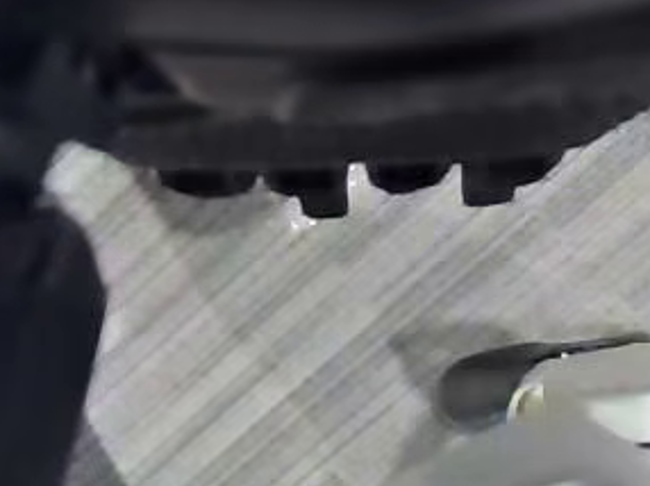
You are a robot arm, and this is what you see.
- Depth of the spot at 53,282 from the viewer? Give it in cm. Reply in plain English.
- The camera's distance to the spot at 53,282 comes out to 5.2 cm.
- please estimate depth for the spot at 196,464
Give it in cm. Reply in plain English.
- The spot at 196,464 sits 69.2 cm from the camera.
- So how far away from us is the spot at 92,355 in this picture? Give it in cm. Reply in plain English.
- As far as I can tell, the spot at 92,355 is 5.9 cm from the camera.
- what is distance of the spot at 262,87 to the camera
Give it in cm. Reply in plain English.
- Measured from the camera, the spot at 262,87 is 5.0 cm away.
- How far apart, point to point, are the spot at 262,87 and the spot at 92,355? Give it in cm. Reply in plain English.
- distance from the spot at 262,87 to the spot at 92,355 is roughly 2.8 cm
- camera to the spot at 19,432 distance pls
Give it in cm. Reply in plain English.
- Looking through the camera, the spot at 19,432 is about 5.1 cm away.
